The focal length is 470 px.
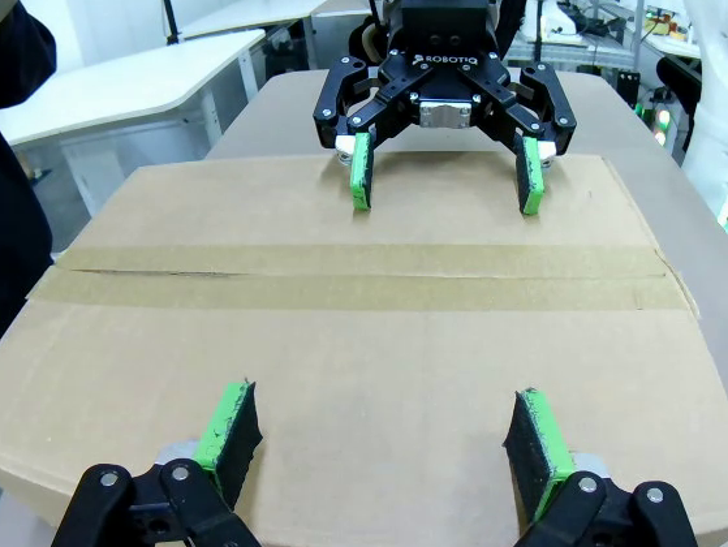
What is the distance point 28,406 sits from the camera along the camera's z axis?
0.16 metres

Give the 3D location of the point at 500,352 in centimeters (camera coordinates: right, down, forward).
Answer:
(5.1, 2.9, 16.9)

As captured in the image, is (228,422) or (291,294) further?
(291,294)

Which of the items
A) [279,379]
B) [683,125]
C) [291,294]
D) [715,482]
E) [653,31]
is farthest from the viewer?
[683,125]

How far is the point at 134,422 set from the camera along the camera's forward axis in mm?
157

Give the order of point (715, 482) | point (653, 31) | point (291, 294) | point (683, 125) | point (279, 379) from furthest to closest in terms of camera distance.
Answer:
point (683, 125) → point (653, 31) → point (291, 294) → point (279, 379) → point (715, 482)

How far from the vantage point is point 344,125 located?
0.886ft

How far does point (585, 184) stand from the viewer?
0.27 metres

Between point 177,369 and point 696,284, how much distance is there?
1.273ft

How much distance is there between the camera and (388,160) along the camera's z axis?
30.3 centimetres

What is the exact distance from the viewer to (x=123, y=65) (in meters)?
1.19

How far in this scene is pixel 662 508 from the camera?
0.08 meters

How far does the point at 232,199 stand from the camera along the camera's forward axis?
284 millimetres

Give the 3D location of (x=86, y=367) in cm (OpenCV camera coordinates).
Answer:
(-12.1, 4.1, 18.0)

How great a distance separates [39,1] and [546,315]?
1911 millimetres

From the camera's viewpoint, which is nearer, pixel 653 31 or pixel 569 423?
pixel 569 423

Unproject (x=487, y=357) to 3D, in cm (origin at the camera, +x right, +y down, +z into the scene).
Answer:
(4.5, 3.1, 16.8)

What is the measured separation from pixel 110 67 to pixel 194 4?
0.91 m

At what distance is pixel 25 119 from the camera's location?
100.5 cm

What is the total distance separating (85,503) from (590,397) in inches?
6.07

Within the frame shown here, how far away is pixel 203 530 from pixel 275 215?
0.681ft

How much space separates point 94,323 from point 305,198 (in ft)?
0.45

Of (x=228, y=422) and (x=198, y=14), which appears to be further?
(x=198, y=14)
